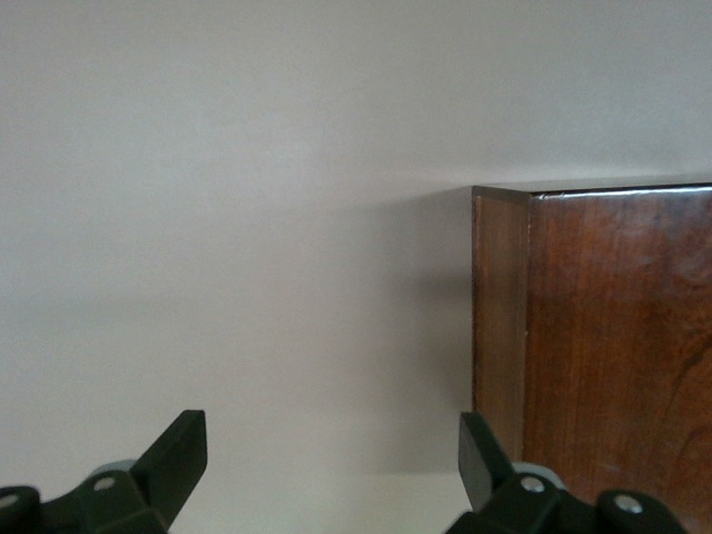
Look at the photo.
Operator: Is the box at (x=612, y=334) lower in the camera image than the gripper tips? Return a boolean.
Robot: false
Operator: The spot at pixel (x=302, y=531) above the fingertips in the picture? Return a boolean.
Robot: false
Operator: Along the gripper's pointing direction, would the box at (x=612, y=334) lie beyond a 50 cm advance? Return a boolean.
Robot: false
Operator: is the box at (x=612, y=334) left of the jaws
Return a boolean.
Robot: false
